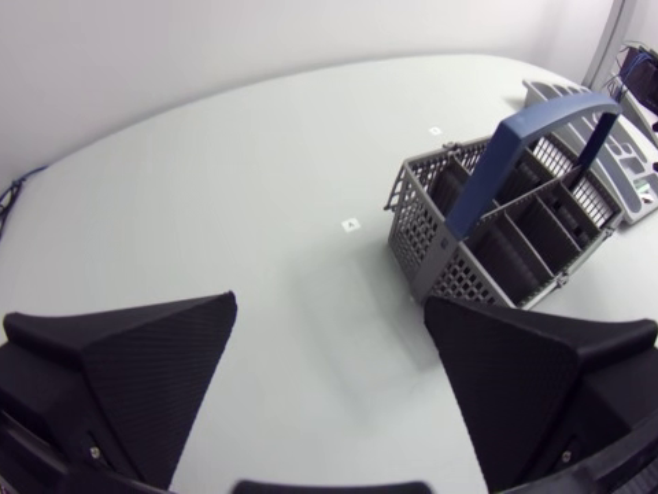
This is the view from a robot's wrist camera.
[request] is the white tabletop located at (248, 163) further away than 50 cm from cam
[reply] No.
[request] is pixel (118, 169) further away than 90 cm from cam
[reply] No.
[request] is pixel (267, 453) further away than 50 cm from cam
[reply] No.
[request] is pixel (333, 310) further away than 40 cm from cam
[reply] No.
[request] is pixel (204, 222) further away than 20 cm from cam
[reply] Yes.
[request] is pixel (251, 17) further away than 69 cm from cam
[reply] No.
